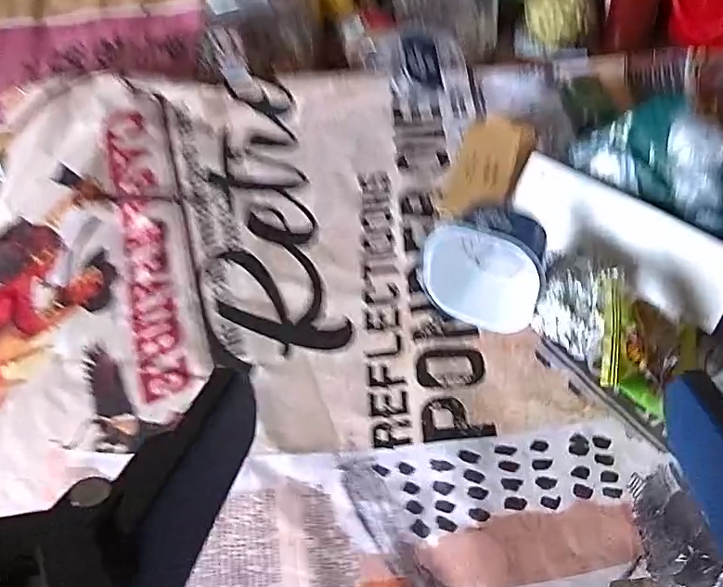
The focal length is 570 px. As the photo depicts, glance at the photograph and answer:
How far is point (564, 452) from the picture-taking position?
0.285 meters

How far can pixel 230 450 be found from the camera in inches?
4.22

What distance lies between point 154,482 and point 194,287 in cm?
31.3

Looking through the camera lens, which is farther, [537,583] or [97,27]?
[97,27]

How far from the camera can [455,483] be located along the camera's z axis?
0.286 meters

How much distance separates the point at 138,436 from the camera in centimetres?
32.9

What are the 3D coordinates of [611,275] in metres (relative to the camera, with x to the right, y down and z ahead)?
(0.136, -0.008, 0.292)

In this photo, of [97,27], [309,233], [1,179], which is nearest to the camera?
[309,233]

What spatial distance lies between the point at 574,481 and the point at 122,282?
1.069 ft

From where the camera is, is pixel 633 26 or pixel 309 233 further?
pixel 633 26

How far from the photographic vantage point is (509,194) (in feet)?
1.167

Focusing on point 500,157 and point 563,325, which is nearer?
point 563,325

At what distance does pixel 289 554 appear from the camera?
0.279 metres

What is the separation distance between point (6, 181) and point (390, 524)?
0.410 m

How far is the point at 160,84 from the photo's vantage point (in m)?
0.419

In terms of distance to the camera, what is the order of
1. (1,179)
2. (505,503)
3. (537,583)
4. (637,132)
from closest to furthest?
(537,583) → (505,503) → (637,132) → (1,179)

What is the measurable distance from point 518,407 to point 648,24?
0.397 metres

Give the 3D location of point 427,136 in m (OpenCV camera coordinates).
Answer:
(0.050, -0.123, 0.434)

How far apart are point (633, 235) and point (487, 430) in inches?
5.76

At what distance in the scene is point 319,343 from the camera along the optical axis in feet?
1.136

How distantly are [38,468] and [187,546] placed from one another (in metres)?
0.310

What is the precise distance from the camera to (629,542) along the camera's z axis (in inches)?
9.82

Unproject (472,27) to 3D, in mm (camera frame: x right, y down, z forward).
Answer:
(93, -232, 453)
